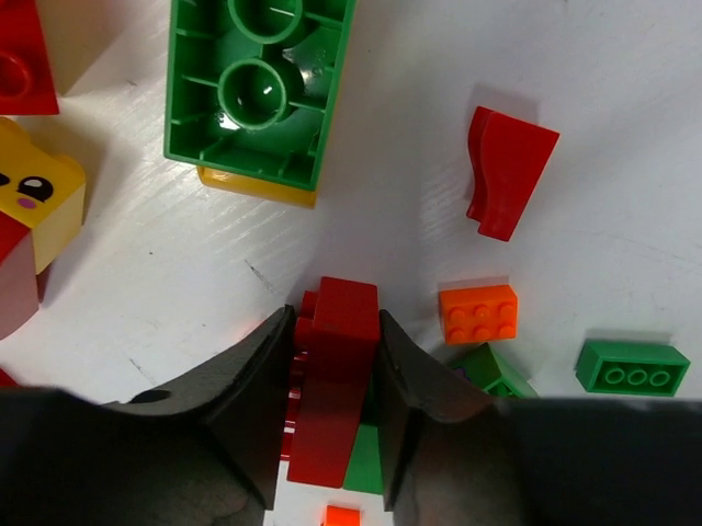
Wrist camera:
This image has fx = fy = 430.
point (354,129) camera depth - 12.4 cm.
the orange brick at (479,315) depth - 14.0 cm.
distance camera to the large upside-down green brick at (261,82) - 8.8 cm.
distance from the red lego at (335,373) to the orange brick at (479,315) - 5.2 cm.
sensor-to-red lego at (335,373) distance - 12.1 cm.
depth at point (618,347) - 15.0 cm.
